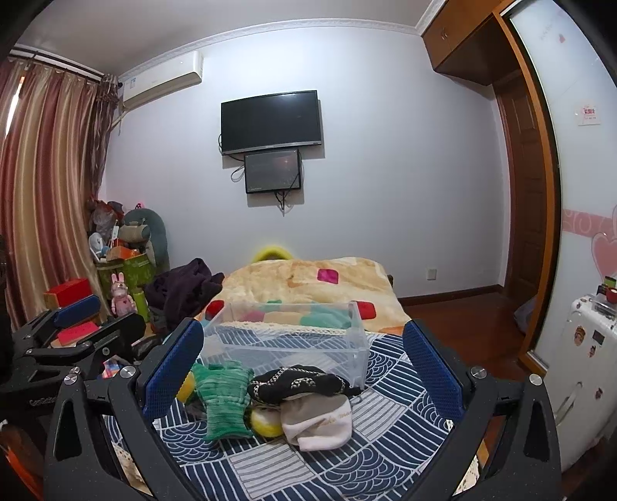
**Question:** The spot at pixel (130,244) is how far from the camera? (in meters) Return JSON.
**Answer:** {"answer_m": 1.58}

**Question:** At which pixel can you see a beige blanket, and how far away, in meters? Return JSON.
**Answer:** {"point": [309, 278], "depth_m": 0.91}

